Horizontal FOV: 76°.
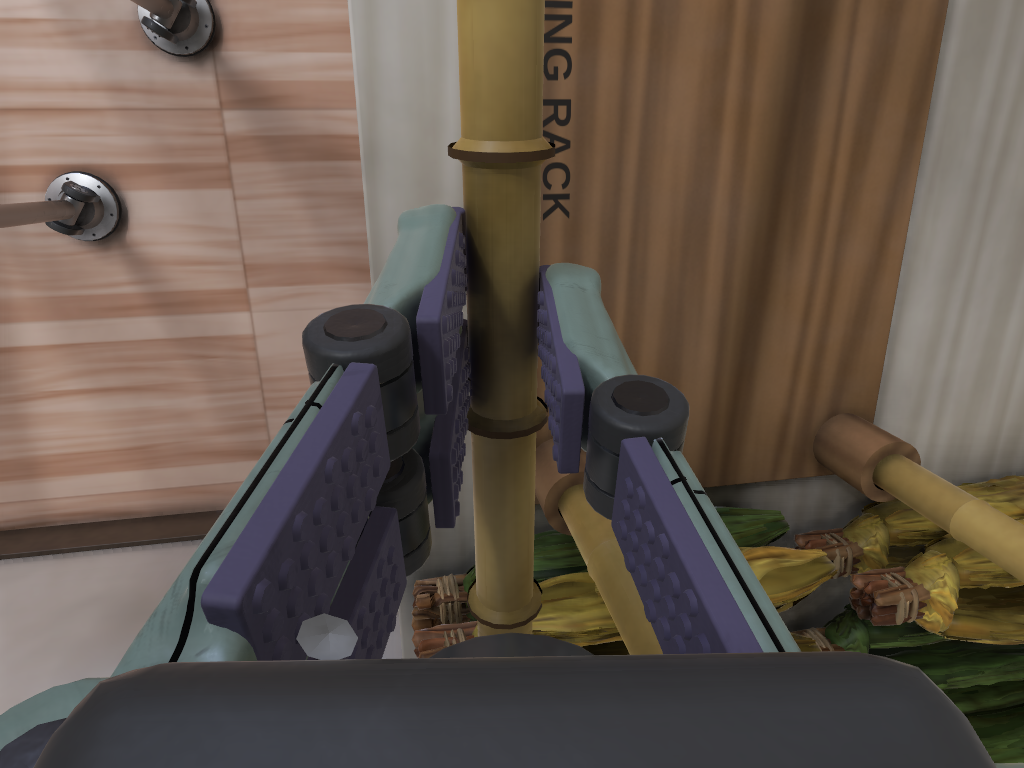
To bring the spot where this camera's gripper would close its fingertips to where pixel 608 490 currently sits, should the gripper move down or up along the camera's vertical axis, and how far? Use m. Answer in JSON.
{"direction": "down", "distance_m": 0.025}

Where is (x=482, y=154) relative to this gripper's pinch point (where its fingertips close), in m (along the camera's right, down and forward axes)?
(-0.004, -0.034, -0.012)

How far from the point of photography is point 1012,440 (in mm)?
454

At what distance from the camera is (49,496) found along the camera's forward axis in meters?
1.089

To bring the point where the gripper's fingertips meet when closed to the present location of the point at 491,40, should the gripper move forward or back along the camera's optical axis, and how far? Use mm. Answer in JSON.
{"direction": "back", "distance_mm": 18}

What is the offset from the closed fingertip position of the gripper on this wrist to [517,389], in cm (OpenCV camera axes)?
(0.3, 1.0, 1.4)

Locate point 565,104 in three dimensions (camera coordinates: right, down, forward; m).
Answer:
(0.026, -0.138, 0.323)

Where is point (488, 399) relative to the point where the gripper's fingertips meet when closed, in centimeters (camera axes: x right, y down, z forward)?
(-0.4, 1.2, 1.5)

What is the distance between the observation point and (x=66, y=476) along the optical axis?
3.556 ft

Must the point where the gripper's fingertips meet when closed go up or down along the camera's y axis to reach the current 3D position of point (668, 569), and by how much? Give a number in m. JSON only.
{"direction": "down", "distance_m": 0.031}

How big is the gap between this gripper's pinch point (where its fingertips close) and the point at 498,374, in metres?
0.013

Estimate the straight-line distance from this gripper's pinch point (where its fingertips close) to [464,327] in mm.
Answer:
16

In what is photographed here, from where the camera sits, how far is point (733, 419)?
1.304 ft

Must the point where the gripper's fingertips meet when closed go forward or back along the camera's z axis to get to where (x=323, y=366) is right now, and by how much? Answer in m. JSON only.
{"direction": "back", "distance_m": 0.046}

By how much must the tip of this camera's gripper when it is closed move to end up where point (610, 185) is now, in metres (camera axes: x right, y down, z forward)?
(0.053, -0.094, 0.207)

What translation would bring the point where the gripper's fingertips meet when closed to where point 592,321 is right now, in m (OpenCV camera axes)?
(0.017, -0.003, -0.012)

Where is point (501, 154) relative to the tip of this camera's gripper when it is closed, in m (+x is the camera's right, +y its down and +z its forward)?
(0.000, -0.034, -0.012)

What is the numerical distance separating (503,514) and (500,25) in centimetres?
10.6
